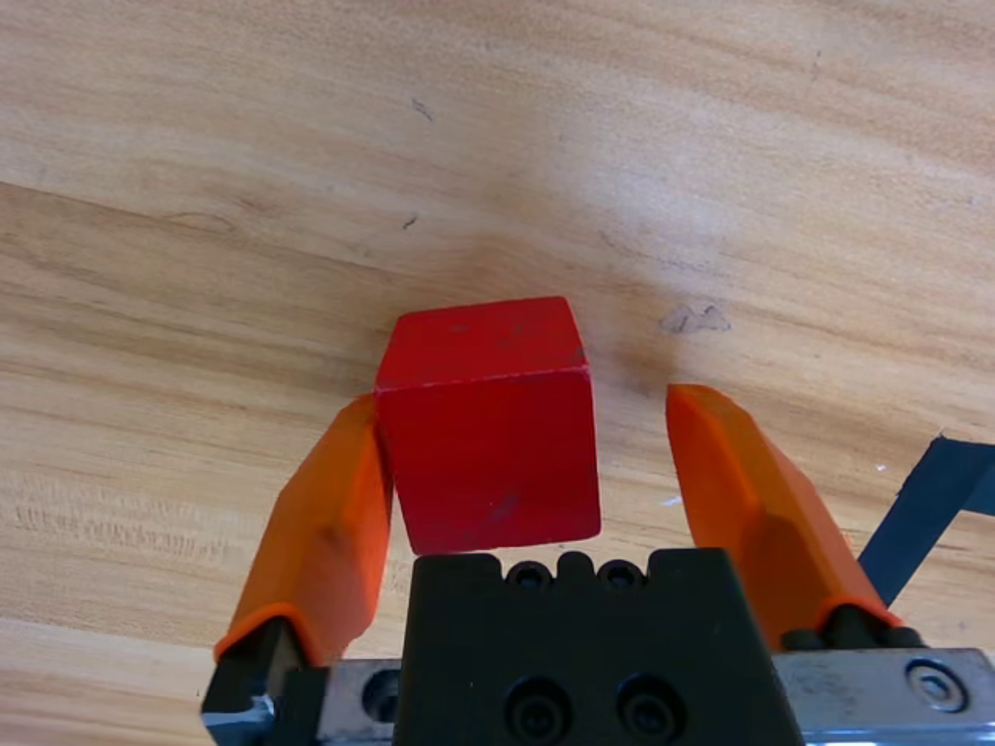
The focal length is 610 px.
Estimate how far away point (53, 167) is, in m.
0.13
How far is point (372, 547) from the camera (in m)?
0.11
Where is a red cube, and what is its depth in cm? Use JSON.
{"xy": [485, 403], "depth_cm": 11.1}
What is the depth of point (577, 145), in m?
0.13
